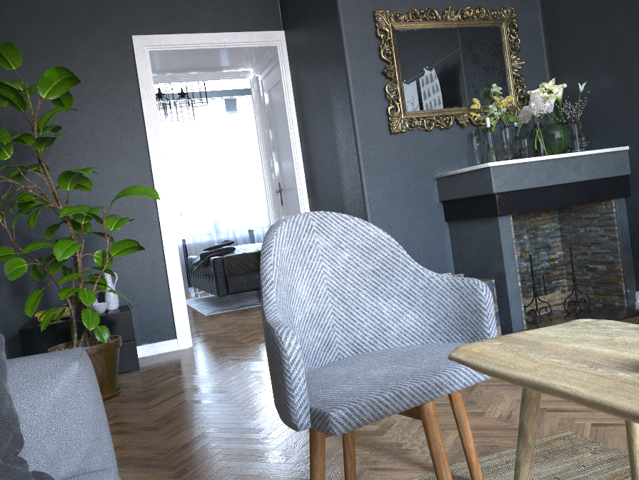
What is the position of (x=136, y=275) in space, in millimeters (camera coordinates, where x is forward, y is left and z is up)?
(4551, 1308, -253)

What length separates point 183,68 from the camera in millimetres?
5404

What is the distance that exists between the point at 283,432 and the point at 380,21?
8.64ft

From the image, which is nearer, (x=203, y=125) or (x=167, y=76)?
(x=167, y=76)

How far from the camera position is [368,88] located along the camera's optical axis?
3.92 meters

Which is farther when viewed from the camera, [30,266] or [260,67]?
[260,67]

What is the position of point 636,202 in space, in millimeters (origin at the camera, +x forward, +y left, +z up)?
(3804, -1918, 227)

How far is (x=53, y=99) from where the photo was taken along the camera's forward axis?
11.8 feet

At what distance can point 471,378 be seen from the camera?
1.47 m

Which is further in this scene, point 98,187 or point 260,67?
point 260,67

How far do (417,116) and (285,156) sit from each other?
1.73 metres

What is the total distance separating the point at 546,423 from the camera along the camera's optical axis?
83.6 inches

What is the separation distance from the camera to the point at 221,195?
928 centimetres

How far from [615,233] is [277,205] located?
9.72 feet

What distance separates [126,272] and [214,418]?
6.85 ft

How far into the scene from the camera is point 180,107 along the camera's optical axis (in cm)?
788

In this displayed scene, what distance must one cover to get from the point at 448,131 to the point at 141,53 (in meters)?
2.24

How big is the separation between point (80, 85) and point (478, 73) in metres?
2.74

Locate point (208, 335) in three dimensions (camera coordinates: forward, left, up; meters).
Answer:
(5.08, 0.89, -0.76)

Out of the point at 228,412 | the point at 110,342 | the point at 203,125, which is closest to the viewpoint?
the point at 228,412

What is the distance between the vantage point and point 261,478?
200 cm

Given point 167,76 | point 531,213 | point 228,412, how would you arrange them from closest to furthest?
point 228,412 < point 531,213 < point 167,76

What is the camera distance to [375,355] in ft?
5.39
